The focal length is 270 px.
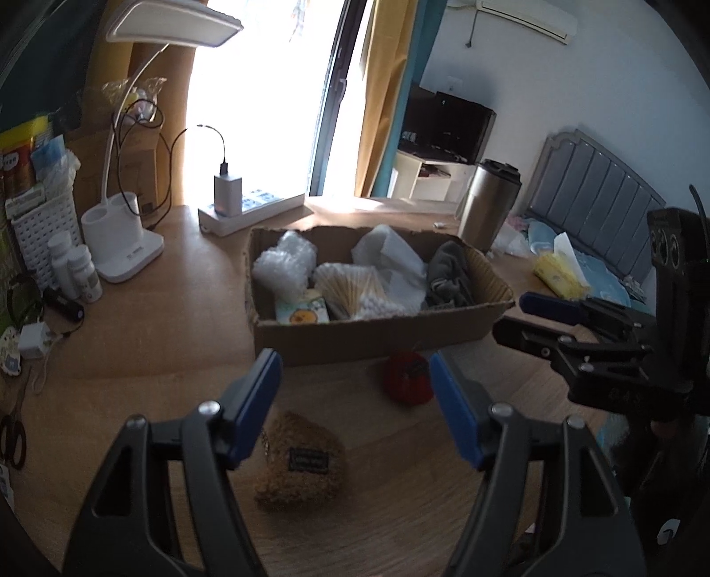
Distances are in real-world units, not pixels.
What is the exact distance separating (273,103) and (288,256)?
44.44 inches

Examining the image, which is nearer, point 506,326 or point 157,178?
point 506,326

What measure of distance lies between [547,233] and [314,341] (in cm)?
184.8

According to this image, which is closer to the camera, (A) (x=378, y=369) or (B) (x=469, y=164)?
(A) (x=378, y=369)

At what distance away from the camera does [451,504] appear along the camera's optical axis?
149mm

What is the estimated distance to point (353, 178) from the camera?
103.5 cm

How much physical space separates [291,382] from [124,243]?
28.3 cm

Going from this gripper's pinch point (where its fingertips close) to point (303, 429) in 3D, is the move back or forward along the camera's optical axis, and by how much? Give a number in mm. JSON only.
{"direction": "forward", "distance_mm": 30}

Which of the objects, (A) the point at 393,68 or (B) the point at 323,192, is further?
(B) the point at 323,192

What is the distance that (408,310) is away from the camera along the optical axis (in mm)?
277

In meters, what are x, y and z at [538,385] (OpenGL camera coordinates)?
(0.220, -0.116, -0.252)

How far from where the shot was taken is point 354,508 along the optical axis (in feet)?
0.465

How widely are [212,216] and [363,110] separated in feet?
2.574

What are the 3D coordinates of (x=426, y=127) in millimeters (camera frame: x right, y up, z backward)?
(516, 1125, -1632)

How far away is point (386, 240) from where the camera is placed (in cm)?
28.3

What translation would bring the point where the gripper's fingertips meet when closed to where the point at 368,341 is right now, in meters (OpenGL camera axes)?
(0.013, -0.008, -0.086)

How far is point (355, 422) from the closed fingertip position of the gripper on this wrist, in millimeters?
98

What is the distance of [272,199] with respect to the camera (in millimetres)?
418

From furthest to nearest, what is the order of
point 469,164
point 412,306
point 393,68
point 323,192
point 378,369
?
point 469,164 > point 323,192 > point 393,68 > point 412,306 > point 378,369

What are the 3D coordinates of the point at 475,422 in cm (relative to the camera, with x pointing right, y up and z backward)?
(3.6, -4.0, -6.8)

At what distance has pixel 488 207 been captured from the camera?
0.409m

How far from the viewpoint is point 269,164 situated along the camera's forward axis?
46.59 inches

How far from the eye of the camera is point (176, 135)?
369 mm

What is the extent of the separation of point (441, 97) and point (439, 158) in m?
0.685

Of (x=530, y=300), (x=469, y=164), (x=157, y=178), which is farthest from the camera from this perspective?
(x=469, y=164)

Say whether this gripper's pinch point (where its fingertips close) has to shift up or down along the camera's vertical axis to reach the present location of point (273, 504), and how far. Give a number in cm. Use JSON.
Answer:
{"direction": "down", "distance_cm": 9.4}

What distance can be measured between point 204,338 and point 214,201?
22.0 centimetres
